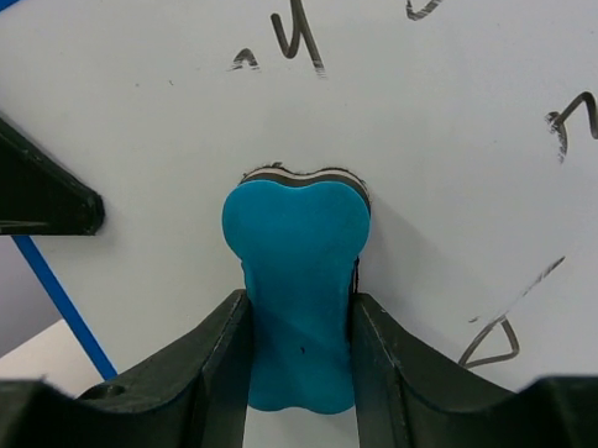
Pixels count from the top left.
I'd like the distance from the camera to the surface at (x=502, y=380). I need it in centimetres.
15.8
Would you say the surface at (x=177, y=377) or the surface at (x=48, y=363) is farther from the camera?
surface at (x=48, y=363)
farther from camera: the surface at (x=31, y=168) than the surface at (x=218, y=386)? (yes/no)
yes
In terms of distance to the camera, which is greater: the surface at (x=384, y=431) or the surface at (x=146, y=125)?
surface at (x=146, y=125)
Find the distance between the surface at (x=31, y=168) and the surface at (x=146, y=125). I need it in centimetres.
3.6
